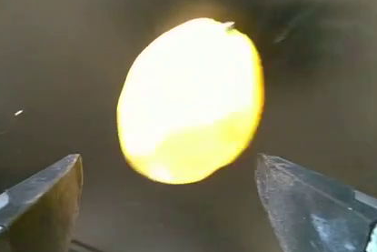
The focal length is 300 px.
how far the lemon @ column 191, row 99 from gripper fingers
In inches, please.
Roughly 1.0 inches.
